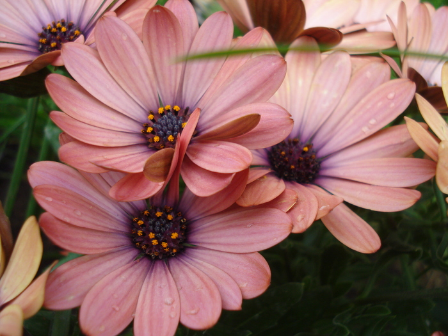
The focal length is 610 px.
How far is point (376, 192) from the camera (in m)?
0.161
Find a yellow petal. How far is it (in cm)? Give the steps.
Pixel: (33, 295)
Edge pixels: (0, 334), (55, 261)
Span in pixels = √((55 - 0)² + (334 - 261)²) = 91 px
Real span ≈ 1.9 cm
Depth = focal length · real span / span in pixels = 610 · 1.9 / 91 = 12.7 cm
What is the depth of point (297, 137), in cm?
19.8
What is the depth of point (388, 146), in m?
0.170
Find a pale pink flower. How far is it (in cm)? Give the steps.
Pixel: (340, 146)
Edge pixels: (336, 52), (342, 242)
Span in pixels = √((342 - 336)² + (242 - 52)²) = 190 px
Real span ≈ 5.5 cm
Depth = focal length · real span / span in pixels = 610 · 5.5 / 190 = 17.7 cm
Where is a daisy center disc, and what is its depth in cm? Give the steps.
Pixel: (159, 232)
Edge pixels: (132, 235), (186, 228)
Span in pixels = √((186 - 132)² + (235 - 228)²) = 54 px
Real span ≈ 1.5 cm
Depth = focal length · real span / span in pixels = 610 · 1.5 / 54 = 16.9 cm
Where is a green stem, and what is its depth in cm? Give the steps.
Pixel: (21, 155)
Edge pixels: (7, 214), (36, 96)
Span in pixels = √((36 - 7)² + (214 - 96)²) = 122 px
Real span ≈ 3.9 cm
Depth = focal length · real span / span in pixels = 610 · 3.9 / 122 = 19.5 cm
